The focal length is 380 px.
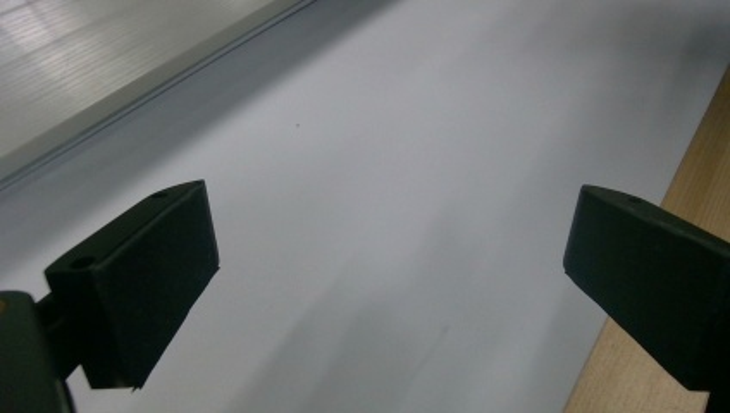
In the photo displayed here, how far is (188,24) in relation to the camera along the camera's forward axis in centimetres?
22.1

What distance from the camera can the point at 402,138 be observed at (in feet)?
0.630

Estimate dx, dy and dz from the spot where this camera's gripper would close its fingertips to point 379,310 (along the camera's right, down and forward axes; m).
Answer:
(-0.004, 0.037, 0.029)

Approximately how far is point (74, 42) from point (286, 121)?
0.133 metres

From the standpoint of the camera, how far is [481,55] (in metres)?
0.232

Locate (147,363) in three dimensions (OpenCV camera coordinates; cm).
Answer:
(-4.2, 3.0, 7.1)

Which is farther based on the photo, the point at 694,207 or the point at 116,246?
the point at 694,207

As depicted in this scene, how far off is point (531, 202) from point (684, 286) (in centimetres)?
11.1

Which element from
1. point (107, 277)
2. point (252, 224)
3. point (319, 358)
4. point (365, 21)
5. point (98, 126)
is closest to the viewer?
point (107, 277)

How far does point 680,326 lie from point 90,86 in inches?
9.71

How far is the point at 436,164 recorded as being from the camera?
182 millimetres

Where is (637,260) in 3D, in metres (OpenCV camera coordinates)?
(0.052, 0.010, 0.071)

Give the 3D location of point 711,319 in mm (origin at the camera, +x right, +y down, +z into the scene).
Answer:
(56, 18, 60)

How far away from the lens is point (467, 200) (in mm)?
170

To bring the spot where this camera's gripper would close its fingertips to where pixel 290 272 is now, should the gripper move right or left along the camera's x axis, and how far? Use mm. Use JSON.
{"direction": "left", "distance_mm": 40}

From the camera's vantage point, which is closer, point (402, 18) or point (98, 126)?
point (98, 126)

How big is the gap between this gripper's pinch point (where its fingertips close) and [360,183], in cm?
6.6

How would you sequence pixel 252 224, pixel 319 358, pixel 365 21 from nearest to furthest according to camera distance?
pixel 319 358 → pixel 252 224 → pixel 365 21

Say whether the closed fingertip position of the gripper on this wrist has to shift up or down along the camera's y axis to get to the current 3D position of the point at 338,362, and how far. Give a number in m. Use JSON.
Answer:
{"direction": "down", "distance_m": 0.053}

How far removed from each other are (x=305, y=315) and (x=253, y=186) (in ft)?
0.221

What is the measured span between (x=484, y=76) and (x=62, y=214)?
227mm

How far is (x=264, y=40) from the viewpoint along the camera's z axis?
239 millimetres

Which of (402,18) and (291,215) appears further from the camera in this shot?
(402,18)

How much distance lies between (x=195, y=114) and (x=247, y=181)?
58mm

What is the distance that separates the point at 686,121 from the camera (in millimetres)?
202

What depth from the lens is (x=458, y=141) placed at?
0.191m

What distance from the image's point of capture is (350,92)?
0.695ft
